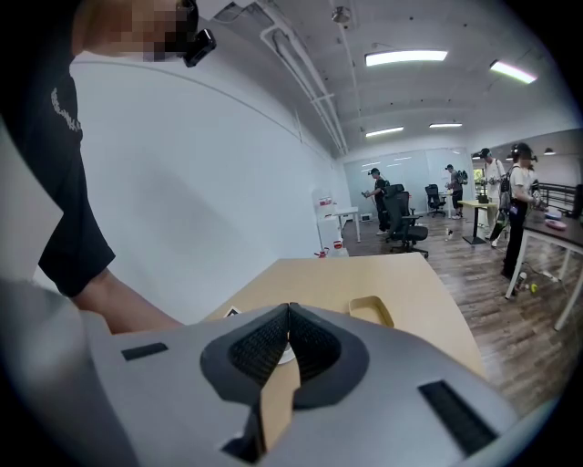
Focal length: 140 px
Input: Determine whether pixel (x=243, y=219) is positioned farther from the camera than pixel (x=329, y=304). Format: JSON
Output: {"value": true}
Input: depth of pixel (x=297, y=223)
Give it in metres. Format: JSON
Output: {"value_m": 1.442}
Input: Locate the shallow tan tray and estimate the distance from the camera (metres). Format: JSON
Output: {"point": [371, 311], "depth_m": 0.386}
